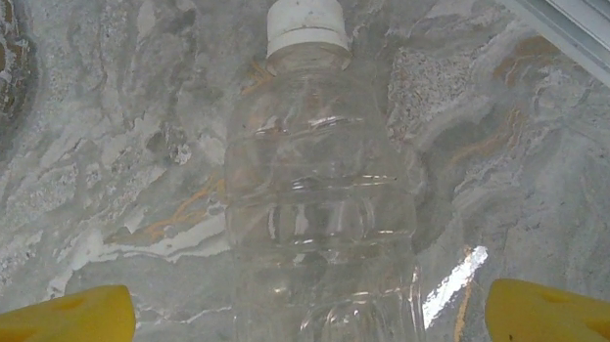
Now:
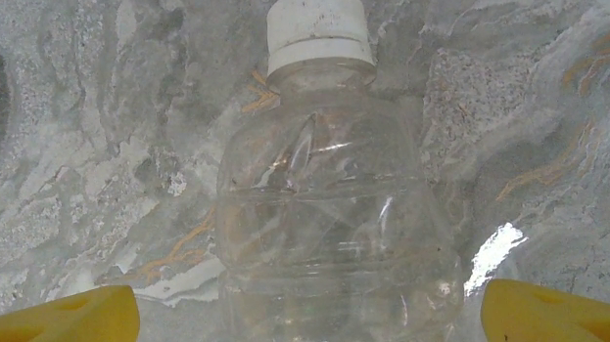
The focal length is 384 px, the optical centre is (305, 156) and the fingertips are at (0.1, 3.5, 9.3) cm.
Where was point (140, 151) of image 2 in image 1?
[152, 126]
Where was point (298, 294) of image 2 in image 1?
[288, 207]
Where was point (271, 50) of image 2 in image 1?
[270, 38]
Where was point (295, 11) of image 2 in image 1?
[290, 8]
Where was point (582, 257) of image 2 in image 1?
[512, 214]
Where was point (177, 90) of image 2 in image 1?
[187, 75]
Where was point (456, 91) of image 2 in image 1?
[414, 80]
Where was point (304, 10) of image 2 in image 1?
[297, 7]
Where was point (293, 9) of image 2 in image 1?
[289, 6]
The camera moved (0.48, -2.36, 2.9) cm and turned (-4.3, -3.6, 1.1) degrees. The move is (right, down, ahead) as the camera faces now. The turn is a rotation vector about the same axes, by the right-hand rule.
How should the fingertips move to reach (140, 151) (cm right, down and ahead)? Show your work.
Match in image 1: (152, 126)
Lens distortion: small
Corrected for the turn = (152, 126) rotated by (4.3, 3.6, -1.1) degrees = (177, 100)
Shift in y = 100 - 151 = -51 px
Pixels from centre = 100 - 156 = -56 px
Depth = (focal length · move down - pixels from centre · move ahead) / shift = (384 · (-2.36) - (-56) · 2.9) / (-51) = (-906.24 - (-162.4)) / (-51) = -743.84 / (-51) = 14.6 cm
Right of the camera = (x - centre x) · depth / focal length = (140 - 305) · 14.6 / 384 = -6.3 cm
Down from the camera = (y - centre y) · depth / focal length = (151 - 156) · 14.6 / 384 = -0.2 cm
Offset = (right, down, depth) - fingertips = (-6.3, -0.2, 14.6) - (0.1, 3.5, 9.3) = (-6.4, -3.7, 5.3) cm
Between the fingers? no
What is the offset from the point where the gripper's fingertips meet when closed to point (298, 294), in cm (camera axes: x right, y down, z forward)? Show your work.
Match in image 1: (288, 207)
Lens distortion: small
Corrected for the turn = (288, 207) rotated by (4.3, 3.6, -1.1) degrees = (313, 178)
Shift in y = 178 - 294 = -116 px
Pixels from centre = 178 - 156 = 22 px
Depth = (focal length · move down - pixels from centre · move ahead) / shift = (384 · (-2.36) - 22 · 2.9) / (-116) = (-906.24 - 63.8) / (-116) = -970.04 / (-116) = 8.4 cm
Right of the camera = (x - centre x) · depth / focal length = (298 - 305) · 8.4 / 384 = -0.2 cm
Down from the camera = (y - centre y) · depth / focal length = (294 - 156) · 8.4 / 384 = 3.0 cm
Offset = (right, down, depth) - fingertips = (-0.2, 3.0, 8.4) - (0.1, 3.5, 9.3) = (-0.3, -0.5, -0.9) cm
Between the fingers? yes
